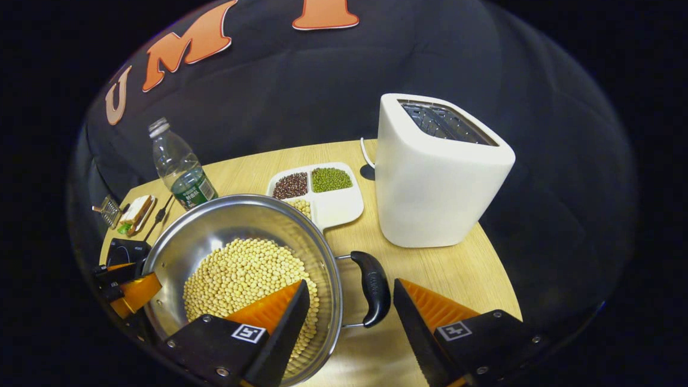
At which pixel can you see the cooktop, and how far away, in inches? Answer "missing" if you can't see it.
missing

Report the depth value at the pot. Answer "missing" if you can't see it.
8.9 inches.

